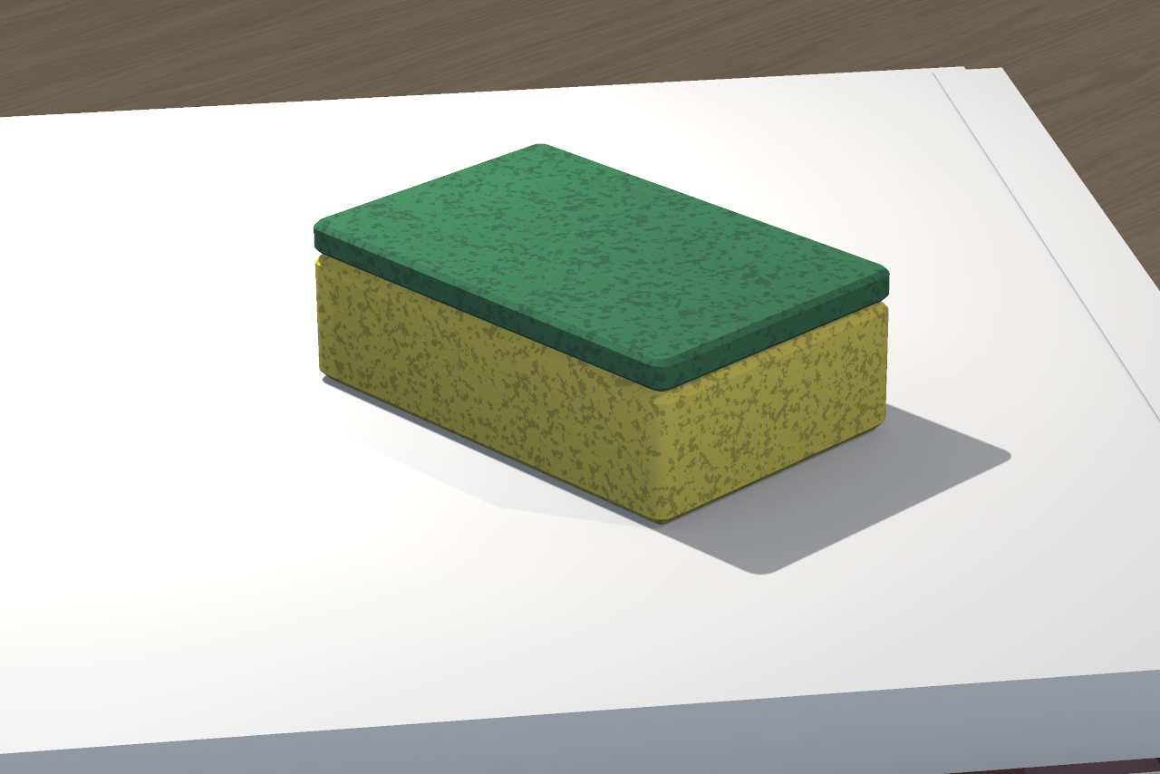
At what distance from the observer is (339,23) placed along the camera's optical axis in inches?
87.57

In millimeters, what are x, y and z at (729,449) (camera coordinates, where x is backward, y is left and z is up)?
(-645, -26, -11)

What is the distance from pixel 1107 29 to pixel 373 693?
1.671m

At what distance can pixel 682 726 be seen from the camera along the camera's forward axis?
1.924 ft

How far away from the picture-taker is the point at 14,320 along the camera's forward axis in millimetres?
725

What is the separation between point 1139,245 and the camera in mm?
1896

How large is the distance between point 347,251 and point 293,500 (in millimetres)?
53

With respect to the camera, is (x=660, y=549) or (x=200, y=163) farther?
(x=200, y=163)

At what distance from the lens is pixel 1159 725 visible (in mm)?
598

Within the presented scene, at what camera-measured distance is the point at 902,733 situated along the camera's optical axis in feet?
1.943

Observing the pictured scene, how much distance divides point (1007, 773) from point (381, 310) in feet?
0.510

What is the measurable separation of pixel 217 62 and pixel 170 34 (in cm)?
6.0

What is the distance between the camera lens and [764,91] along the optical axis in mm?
841

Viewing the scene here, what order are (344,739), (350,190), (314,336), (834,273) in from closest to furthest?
(344,739)
(834,273)
(314,336)
(350,190)

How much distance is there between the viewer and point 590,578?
2.047 ft

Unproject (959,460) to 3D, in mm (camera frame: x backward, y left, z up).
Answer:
(-664, -68, -13)

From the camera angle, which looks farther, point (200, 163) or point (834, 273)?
point (200, 163)

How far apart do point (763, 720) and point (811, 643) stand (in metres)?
0.020

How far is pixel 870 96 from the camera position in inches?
32.96

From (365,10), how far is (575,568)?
1644 millimetres

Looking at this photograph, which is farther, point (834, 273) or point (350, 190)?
point (350, 190)

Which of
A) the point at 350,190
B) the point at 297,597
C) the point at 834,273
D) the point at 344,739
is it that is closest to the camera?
the point at 344,739

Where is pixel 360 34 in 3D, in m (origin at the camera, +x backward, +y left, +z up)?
(-2.204, 0.130, 0.209)
